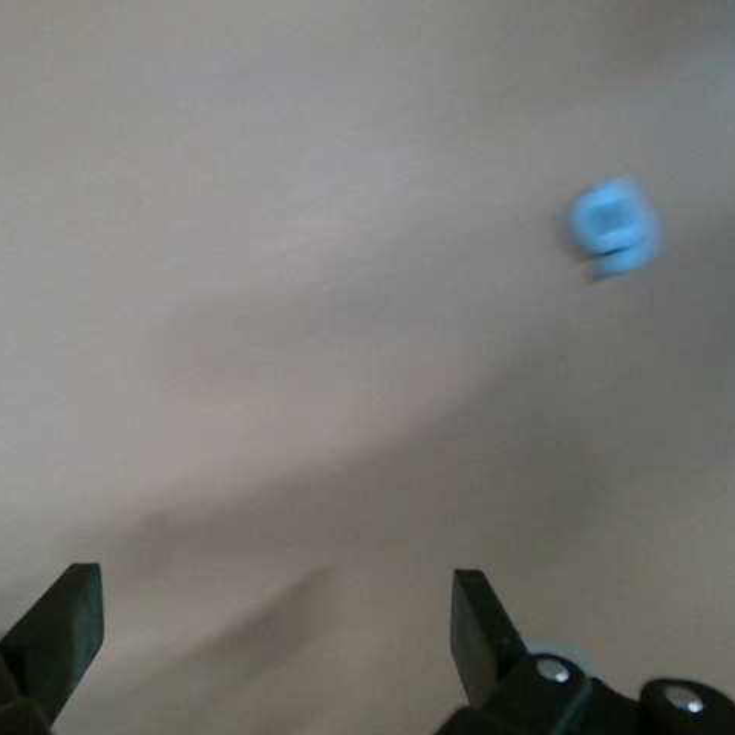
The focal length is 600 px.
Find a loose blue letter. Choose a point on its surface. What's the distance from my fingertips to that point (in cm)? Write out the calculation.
Where the fingertips would meet: pixel (278, 598), depth ≈ 16.4 cm
Loose blue letter: pixel (614, 224), depth ≈ 22.6 cm
Forward = object depth - fingertip depth = 22.6 - 16.4 = 6.2 cm
Right of the fingertips ≈ 12.5 cm
Down from the fingertips ≈ -12.0 cm
Distance = √(forward² + right² + down²) = √(6.2² + 12.5² + (-12.0)²) = 18.4 cm
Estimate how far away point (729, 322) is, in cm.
25.0
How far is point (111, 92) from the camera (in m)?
0.184
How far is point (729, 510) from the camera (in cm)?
25.1
